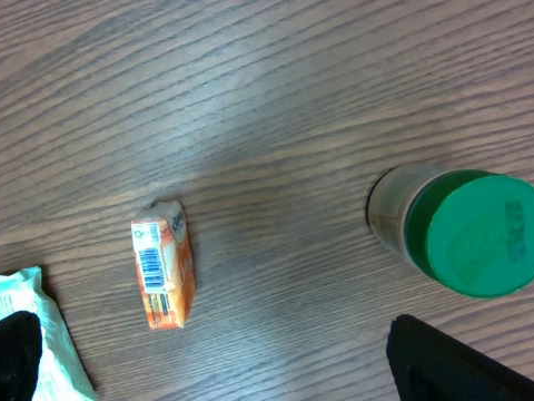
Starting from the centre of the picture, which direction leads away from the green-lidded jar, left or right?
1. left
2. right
1.

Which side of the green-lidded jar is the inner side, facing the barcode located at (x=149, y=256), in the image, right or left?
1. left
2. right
1.

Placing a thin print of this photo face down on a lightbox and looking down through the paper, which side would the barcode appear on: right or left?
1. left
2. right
2.

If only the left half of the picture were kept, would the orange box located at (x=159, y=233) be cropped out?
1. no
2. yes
1.

